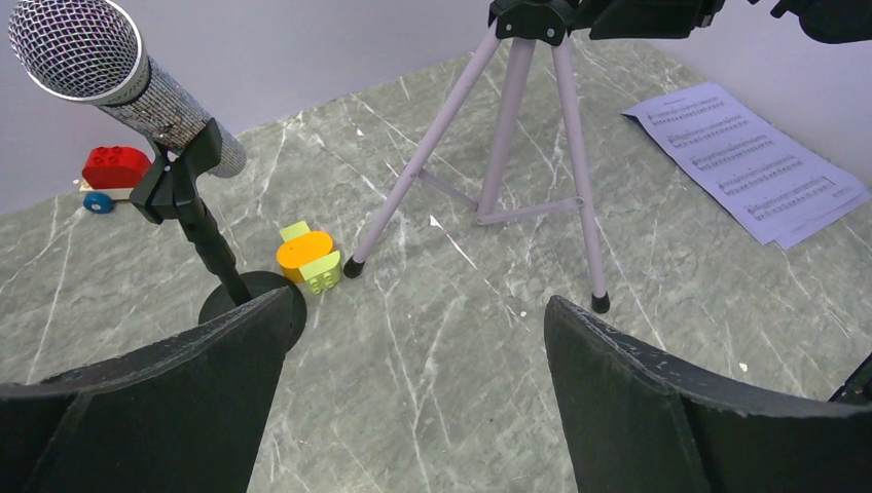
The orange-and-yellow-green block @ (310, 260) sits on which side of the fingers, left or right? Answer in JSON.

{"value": "left"}

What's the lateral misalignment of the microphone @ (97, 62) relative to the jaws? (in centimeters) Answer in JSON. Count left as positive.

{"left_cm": 15.1}

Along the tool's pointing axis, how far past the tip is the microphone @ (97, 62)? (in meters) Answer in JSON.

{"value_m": 0.112}

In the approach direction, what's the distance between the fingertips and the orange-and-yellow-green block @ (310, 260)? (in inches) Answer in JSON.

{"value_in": 8.5}

